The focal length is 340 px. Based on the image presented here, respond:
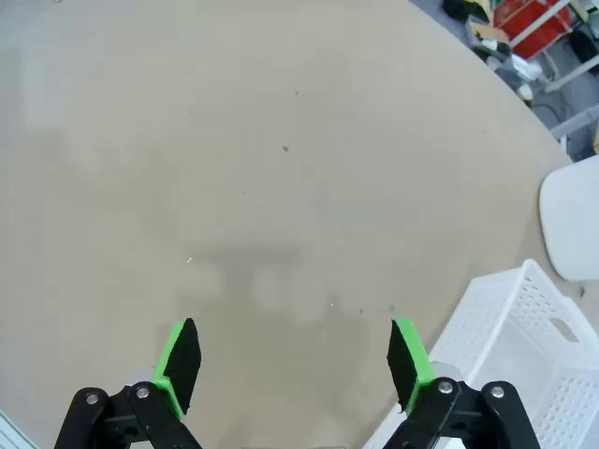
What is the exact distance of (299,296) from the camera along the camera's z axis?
0.250 metres

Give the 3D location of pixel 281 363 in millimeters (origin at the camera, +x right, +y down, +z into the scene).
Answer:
(-14, 97, 241)

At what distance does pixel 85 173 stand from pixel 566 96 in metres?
2.550

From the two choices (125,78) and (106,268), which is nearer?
(106,268)

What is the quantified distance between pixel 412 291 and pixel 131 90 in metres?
0.290

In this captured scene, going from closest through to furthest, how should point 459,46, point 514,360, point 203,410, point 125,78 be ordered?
point 203,410, point 125,78, point 514,360, point 459,46

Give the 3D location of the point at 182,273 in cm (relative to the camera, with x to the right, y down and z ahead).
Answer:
(-8.6, 2.9, 23.6)

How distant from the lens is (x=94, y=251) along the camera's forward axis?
0.224m

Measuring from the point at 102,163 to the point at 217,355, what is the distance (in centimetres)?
17.4

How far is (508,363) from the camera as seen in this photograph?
0.900ft

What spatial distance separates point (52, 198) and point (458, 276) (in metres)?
0.350

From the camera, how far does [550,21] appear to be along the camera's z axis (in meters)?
1.183

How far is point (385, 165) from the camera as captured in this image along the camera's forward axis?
0.278m

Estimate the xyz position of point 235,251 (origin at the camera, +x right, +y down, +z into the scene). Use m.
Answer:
(-0.048, 0.013, 0.245)

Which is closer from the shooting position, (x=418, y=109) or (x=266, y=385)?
(x=266, y=385)

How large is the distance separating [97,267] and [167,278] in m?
0.056

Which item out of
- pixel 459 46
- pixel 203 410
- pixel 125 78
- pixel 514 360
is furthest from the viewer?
pixel 459 46

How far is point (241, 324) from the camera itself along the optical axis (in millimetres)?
239

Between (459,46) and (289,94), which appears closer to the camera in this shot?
(289,94)

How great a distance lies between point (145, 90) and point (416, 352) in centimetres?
27.2

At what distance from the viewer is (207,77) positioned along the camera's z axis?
10.18 inches

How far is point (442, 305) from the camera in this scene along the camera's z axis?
0.271 meters

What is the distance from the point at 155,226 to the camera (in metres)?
0.236
